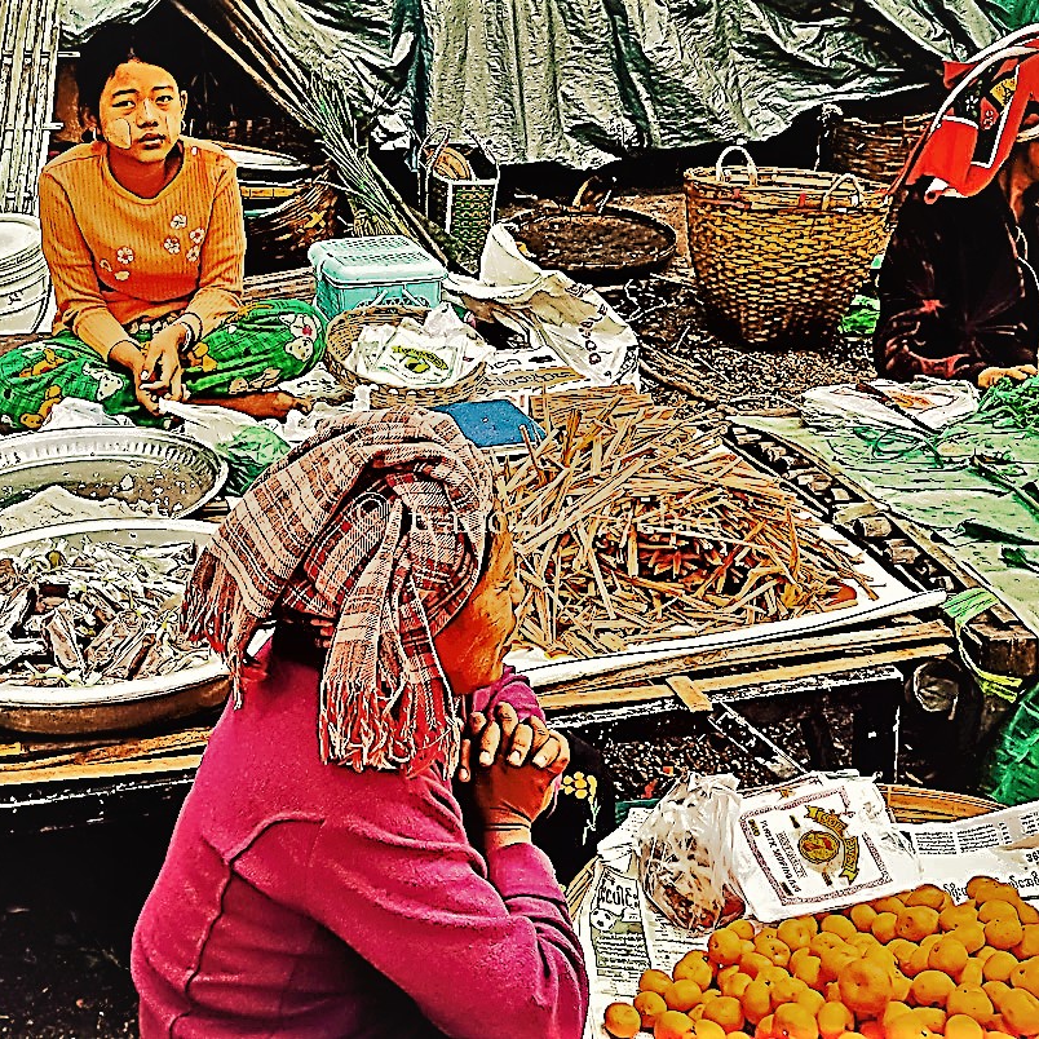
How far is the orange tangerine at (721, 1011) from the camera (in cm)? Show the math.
Edge pixels: (702, 1016), (744, 1016)
True span ≈ 5.4 cm
Apparent span = 744 − 702 = 42 px
Focal length ≈ 1280 px
Depth = focal length × true span ÷ apparent span = 1280 × 5.4 ÷ 42 = 164.6 cm
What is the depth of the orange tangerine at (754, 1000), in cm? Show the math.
Edge pixels: (755, 981), (755, 1024)
True span ≈ 5.7 cm
Apparent span = 1024 − 981 = 43 px
Depth = focal length × true span ÷ apparent span = 1280 × 5.7 ÷ 43 = 169.7 cm
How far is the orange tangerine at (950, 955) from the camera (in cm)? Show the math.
Edge pixels: (931, 949), (966, 965)
True span ≈ 5.2 cm
Apparent span = √((966 − 931)² + (965 − 949)²) = 38 px
Depth = focal length × true span ÷ apparent span = 1280 × 5.2 ÷ 38 = 175.2 cm
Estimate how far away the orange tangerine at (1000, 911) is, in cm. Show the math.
Edge pixels: (977, 915), (1017, 910)
True span ≈ 5.5 cm
Apparent span = √((1017 − 977)² + (915 − 910)²) = 40 px
Depth = focal length × true span ÷ apparent span = 1280 × 5.5 ÷ 40 = 176.0 cm
